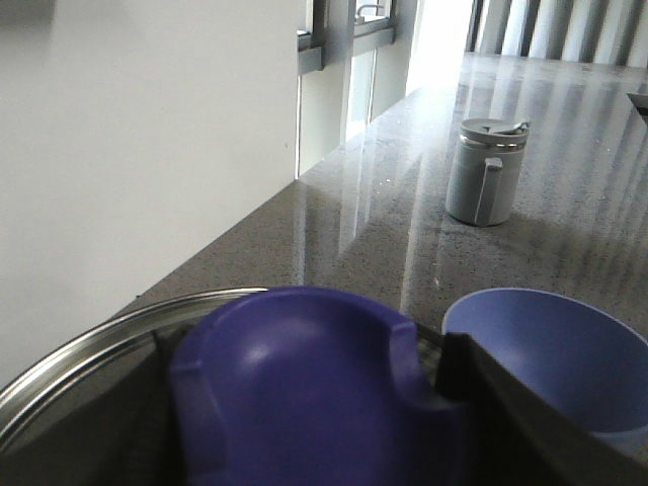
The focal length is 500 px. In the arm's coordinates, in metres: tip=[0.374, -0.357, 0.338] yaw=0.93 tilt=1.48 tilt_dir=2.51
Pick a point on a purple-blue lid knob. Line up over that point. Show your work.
Purple-blue lid knob: at (304, 396)
Where the gripper would land: (322, 364)
Offset right in the picture ≈ -0.003 m
Offset up in the picture ≈ -0.021 m
Picture right, in the arm's axes = (cos(yaw), sin(yaw)) = (cos(0.93), sin(0.93)) = (0.598, 0.802)
Picture up, in the arm's axes = (-sin(yaw), cos(yaw)) = (-0.802, 0.598)
Move = offset right × picture right + offset up × picture up = -0.003 × (0.598, 0.802) + (-0.021) × (-0.802, 0.598) = (0.015, -0.015) m
Goal = tip + move = (0.374, -0.357) + (0.015, -0.015) = (0.389, -0.372) m
Distance to move = √(0.015² + (-0.015)²) = 0.021 m
Lined up before moving (within 0.02 m)? 0.021 ≥ 0.02, so no
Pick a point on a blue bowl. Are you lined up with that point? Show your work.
Blue bowl: at (567, 355)
Where the gripper would land: (322, 364)
Offset right in the picture ≈ 0.190 m
Offset up in the picture ≈ 0.212 m
Picture right, in the arm's axes = (cos(yaw), sin(yaw)) = (cos(0.93), sin(0.93)) = (0.598, 0.802)
Picture up, in the arm's axes = (-sin(yaw), cos(yaw)) = (-0.802, 0.598)
Move = offset right × picture right + offset up × picture up = 0.190 × (0.598, 0.802) + 0.212 × (-0.802, 0.598) = (-0.056, 0.279) m
Goal = tip + move = (0.374, -0.357) + (-0.056, 0.279) = (0.318, -0.078) m
Distance to move = √((-0.056)² + 0.279²) = 0.285 m
Lined up (within 0.02 m)? 0.285 ≥ 0.02, so no
